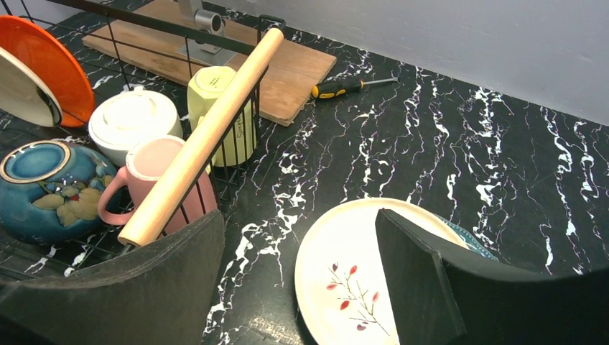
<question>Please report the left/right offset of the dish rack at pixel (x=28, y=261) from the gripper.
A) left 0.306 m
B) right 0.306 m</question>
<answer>A</answer>
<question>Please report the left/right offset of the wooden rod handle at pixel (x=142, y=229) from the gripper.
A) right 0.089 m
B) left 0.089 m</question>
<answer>B</answer>
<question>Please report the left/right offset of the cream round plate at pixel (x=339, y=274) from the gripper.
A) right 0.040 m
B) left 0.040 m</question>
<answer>A</answer>
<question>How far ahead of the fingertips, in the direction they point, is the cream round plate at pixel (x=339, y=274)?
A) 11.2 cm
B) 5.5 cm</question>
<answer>B</answer>
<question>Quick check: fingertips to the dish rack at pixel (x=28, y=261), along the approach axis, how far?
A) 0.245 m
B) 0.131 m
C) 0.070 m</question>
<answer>C</answer>
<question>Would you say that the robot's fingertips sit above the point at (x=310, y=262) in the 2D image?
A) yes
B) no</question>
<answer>A</answer>
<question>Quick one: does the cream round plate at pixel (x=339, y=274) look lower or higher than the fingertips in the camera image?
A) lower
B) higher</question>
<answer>A</answer>
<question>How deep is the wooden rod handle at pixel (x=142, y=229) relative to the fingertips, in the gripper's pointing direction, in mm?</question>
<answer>8 mm</answer>
